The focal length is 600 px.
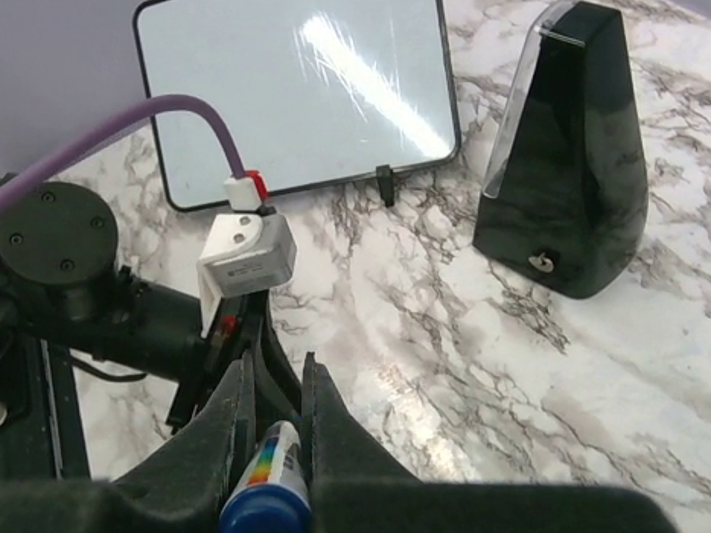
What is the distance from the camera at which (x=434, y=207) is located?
1.842 feet

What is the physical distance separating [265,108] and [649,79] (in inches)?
14.34

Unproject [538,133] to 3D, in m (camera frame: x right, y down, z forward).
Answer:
(0.114, -0.083, 0.390)

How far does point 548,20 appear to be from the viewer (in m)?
0.353

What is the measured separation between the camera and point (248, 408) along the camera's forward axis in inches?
4.22

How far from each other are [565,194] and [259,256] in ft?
0.696

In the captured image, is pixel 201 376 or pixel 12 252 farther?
pixel 201 376

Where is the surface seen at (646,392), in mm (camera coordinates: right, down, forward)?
(196, 85, 414)

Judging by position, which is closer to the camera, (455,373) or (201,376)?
(201,376)

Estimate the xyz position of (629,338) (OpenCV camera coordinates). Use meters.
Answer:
(0.195, 0.052, 0.439)

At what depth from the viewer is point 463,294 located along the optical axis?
49.6 cm

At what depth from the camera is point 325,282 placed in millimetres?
539

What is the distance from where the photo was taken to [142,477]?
7.4 cm

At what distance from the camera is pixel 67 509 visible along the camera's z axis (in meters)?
0.031

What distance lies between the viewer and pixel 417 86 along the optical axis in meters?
0.553

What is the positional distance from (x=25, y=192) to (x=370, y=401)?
28.5cm

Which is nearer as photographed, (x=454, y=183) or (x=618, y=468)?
(x=618, y=468)

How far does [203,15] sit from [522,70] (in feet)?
1.135

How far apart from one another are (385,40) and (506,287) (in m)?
0.248

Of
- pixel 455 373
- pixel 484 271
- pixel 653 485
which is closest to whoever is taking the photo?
pixel 653 485

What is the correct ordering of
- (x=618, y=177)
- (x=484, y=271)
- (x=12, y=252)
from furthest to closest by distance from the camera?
(x=484, y=271) → (x=618, y=177) → (x=12, y=252)

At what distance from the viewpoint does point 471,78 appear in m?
0.659

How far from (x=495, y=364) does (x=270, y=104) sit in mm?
322
